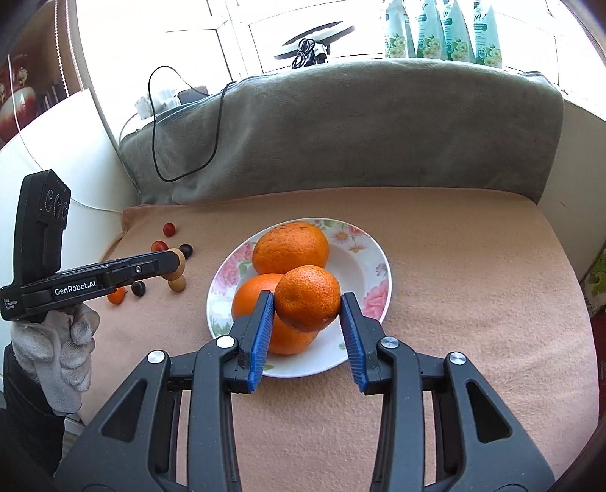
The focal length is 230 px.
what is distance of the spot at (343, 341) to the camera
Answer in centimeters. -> approximately 16.8 centimeters
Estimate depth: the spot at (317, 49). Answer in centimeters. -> approximately 27.1 centimeters
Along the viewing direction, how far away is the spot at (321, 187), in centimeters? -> approximately 34.3 centimeters
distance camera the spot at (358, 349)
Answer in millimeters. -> approximately 78 millimeters
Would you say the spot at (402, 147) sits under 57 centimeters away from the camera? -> yes
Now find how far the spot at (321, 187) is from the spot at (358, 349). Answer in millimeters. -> approximately 290 millimeters
